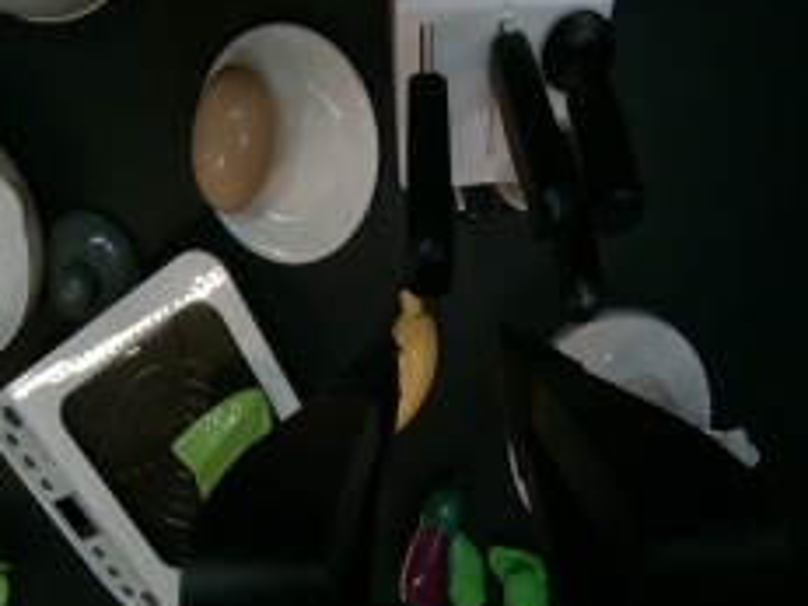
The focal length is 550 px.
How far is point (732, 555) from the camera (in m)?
0.072
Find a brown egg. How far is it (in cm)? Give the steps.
Pixel: (239, 113)
Edge pixels: (194, 138), (274, 138)
Size in pixels = 274 - 194 = 80 px
Physical size ≈ 3.9 cm
Distance from the camera = focal length * physical size / size in pixels = 550 * 3.9 / 80 = 26.8 cm
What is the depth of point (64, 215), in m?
0.315
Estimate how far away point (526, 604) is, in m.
0.403
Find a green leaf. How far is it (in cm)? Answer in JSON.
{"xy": [225, 432], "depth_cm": 29.8}
